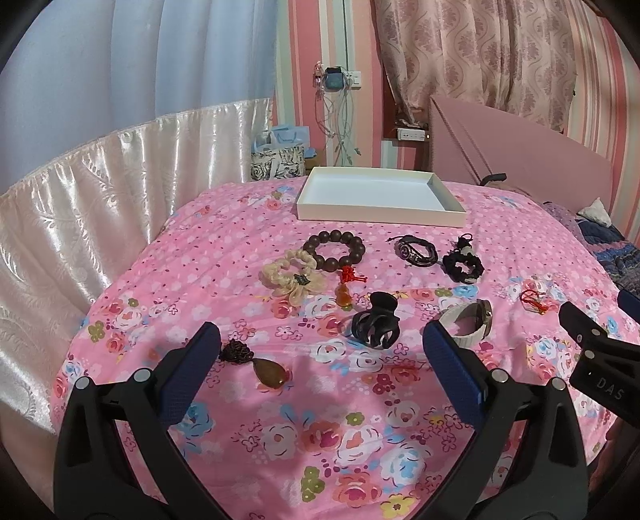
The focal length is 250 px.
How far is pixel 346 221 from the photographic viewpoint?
46.0 cm

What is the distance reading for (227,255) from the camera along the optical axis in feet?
1.184

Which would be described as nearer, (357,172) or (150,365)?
(150,365)

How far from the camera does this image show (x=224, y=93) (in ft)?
1.891

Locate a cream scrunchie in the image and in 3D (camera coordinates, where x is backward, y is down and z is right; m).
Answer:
(294, 278), at (-0.310, 0.029, -0.031)

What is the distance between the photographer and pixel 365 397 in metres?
0.192

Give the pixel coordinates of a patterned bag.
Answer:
(276, 166)

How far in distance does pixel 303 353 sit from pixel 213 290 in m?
0.158

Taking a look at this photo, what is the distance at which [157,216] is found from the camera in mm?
455

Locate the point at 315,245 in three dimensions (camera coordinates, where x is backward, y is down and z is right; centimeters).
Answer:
(-39.4, -1.6, -0.6)

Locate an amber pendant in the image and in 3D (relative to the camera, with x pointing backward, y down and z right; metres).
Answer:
[270,374], at (-0.216, 0.115, -0.047)

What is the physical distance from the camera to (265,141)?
3.818 feet

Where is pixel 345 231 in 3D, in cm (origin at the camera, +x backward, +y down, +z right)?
(-43.4, -4.3, 4.5)

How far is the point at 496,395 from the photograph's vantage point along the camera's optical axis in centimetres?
5.2

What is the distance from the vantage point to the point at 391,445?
5.96 inches

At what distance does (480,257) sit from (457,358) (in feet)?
1.164

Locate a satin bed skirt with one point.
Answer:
(80, 220)

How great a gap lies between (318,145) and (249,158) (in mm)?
590

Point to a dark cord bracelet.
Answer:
(414, 250)

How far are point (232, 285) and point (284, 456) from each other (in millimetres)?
233

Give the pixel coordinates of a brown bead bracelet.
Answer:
[334,250]

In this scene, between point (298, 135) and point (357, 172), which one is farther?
point (298, 135)

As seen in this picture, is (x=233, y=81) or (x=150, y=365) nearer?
(x=150, y=365)
